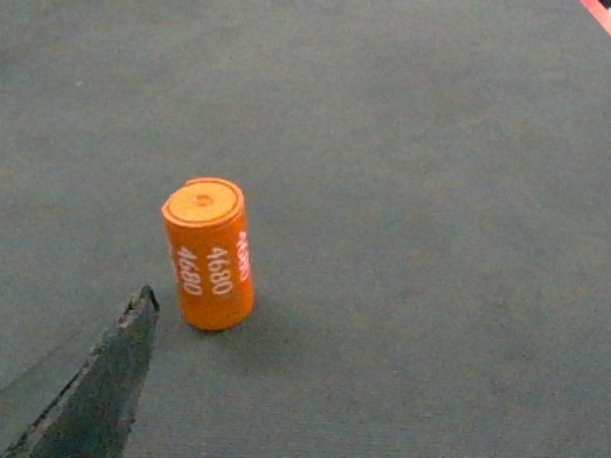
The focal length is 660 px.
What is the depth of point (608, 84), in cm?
73.9
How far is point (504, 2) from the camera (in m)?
0.990
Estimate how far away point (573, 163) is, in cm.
58.4
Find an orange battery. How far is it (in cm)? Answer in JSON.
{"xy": [206, 224], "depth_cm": 35.8}
